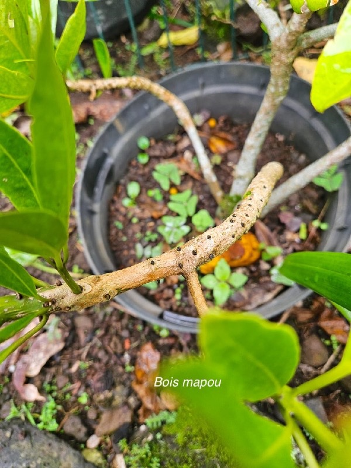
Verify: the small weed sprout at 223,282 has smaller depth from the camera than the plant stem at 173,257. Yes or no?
no
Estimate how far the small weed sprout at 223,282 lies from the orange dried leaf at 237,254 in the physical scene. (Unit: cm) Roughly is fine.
4
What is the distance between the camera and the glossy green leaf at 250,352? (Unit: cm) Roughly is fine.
31
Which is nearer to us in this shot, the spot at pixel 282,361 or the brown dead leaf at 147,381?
spot at pixel 282,361
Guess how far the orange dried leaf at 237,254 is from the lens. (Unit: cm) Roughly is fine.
63
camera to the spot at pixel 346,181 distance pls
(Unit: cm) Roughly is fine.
61
